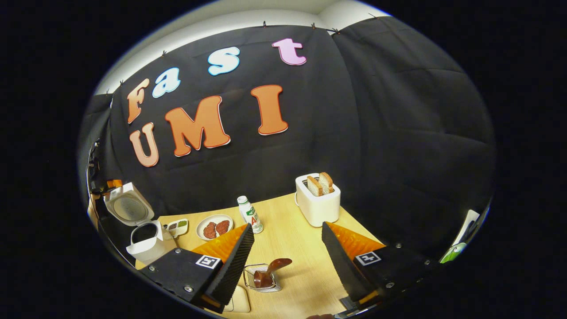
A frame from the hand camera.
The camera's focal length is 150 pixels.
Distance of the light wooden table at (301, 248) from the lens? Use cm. 40.8 centimeters
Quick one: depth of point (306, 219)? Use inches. 22.0 inches
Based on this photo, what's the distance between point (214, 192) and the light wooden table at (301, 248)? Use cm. 61.7 centimeters
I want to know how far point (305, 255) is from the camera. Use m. 0.371 meters
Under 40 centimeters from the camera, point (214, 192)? no
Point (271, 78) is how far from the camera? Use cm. 63.7 centimeters
